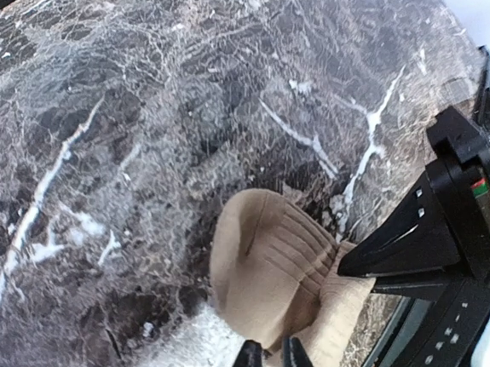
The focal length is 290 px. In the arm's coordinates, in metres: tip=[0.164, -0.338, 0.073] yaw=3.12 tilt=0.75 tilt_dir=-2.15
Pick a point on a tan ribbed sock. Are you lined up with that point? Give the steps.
Tan ribbed sock: pixel (277, 287)
Going straight down, the gripper lands at: (223, 317)
Gap right in the image ≈ 0.029 m
Gap up in the image ≈ 0.015 m
Image right, in the arm's axes = (cos(yaw), sin(yaw)) = (cos(3.12), sin(3.12)) = (-1.000, 0.022)
Image up, in the arm's axes = (-sin(yaw), cos(yaw)) = (-0.022, -1.000)
Move = gap right × image right + gap up × image up = 0.029 × (-1.000, 0.022) + 0.015 × (-0.022, -1.000) = (-0.029, -0.014) m
Target = tip + move = (0.164, -0.338) + (-0.029, -0.014) = (0.135, -0.352) m
Distance to move = √((-0.029)² + (-0.014)²) = 0.032 m
Lined up (within 0.02 m)? 0.032 ≥ 0.02, so no
